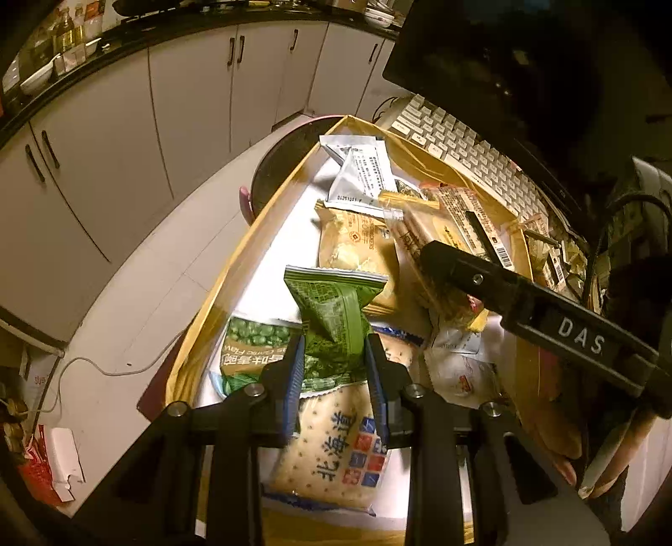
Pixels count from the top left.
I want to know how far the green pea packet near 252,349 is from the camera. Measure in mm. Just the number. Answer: 126
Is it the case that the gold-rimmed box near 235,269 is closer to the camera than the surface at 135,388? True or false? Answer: true
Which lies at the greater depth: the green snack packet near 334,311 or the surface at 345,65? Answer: surface at 345,65
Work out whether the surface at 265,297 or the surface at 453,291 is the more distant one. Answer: surface at 265,297
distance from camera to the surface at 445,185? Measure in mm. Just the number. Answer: 217
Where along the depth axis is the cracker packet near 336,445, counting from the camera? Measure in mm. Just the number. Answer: 110
